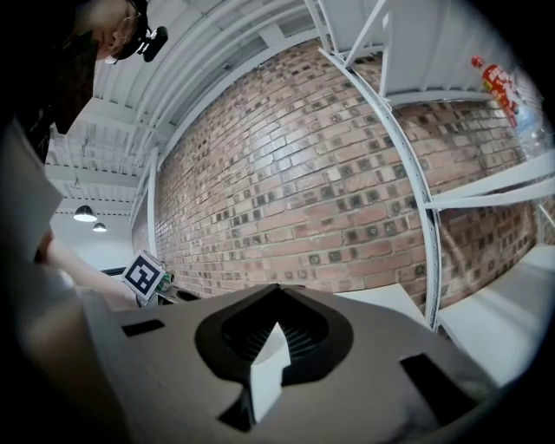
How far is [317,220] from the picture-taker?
49.7cm

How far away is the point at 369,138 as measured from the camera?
0.40m

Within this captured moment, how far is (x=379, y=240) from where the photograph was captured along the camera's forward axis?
1.287ft

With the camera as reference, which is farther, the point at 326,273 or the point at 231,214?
the point at 231,214

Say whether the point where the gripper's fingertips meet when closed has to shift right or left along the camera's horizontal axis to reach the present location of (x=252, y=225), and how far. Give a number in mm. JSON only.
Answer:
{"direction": "left", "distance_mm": 122}

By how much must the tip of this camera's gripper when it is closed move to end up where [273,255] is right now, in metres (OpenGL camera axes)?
(-0.016, -0.108, -0.479)

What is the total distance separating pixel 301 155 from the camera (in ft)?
1.74

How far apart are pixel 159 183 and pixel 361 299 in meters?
2.42

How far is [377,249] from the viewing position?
394 mm

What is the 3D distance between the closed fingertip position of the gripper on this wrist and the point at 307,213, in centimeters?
43.5

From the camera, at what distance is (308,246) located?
20.18 inches

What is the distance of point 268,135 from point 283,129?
0.281 feet

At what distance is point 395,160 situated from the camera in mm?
359

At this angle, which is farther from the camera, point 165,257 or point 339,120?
point 165,257

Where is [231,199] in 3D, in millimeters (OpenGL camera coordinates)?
(-272, 122, -719)

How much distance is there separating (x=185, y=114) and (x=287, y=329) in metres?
2.52

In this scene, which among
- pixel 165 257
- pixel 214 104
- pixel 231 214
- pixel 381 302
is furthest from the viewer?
pixel 165 257

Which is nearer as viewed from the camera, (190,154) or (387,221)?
(387,221)

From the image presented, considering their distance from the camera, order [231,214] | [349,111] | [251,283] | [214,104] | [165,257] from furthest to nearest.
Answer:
[165,257]
[214,104]
[231,214]
[251,283]
[349,111]

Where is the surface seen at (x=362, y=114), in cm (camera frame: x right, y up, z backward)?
(35.1, 44.4, -40.0)

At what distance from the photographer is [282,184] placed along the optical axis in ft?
1.87

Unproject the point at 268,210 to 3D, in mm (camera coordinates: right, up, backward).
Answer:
(-48, 46, -602)

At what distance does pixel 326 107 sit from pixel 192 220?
3.719ft

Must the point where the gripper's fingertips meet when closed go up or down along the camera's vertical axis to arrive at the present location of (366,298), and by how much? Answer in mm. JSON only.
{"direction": "down", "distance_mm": 210}

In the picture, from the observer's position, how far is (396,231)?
364 millimetres

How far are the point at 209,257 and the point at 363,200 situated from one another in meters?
0.94

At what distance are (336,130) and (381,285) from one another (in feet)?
2.08
